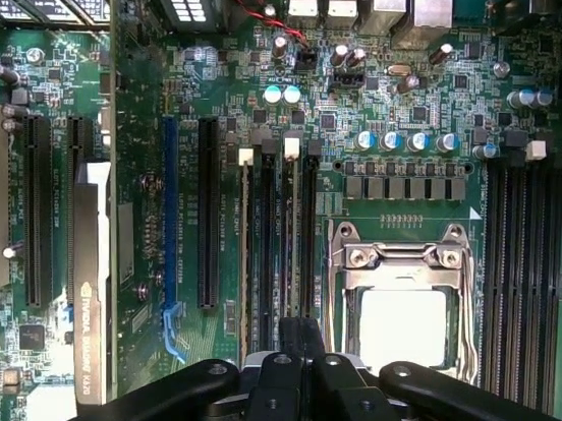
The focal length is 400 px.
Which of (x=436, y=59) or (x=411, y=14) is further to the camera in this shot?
(x=436, y=59)

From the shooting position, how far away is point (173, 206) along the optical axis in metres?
0.193

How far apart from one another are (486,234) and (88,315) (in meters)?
0.185

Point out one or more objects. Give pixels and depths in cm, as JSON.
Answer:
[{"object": "motherboard", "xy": [423, 113], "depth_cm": 20.0}, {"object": "CPU socket", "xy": [401, 304], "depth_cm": 19.7}]

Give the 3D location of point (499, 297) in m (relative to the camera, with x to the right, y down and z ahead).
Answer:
(0.111, 0.044, 0.205)

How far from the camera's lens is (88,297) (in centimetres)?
12.5

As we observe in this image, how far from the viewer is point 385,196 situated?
19.6 cm

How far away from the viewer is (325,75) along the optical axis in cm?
19.6

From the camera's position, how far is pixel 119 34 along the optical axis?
12.5cm

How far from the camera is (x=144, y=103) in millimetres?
149

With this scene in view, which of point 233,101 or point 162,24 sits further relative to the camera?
point 233,101

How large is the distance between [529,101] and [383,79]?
72 mm

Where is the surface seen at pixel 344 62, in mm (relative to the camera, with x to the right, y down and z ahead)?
(31, -71, 193)

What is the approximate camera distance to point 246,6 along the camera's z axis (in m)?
0.181

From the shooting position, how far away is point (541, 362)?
0.687 ft

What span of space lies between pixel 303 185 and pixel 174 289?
0.266 feet

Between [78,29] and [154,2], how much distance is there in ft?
0.187
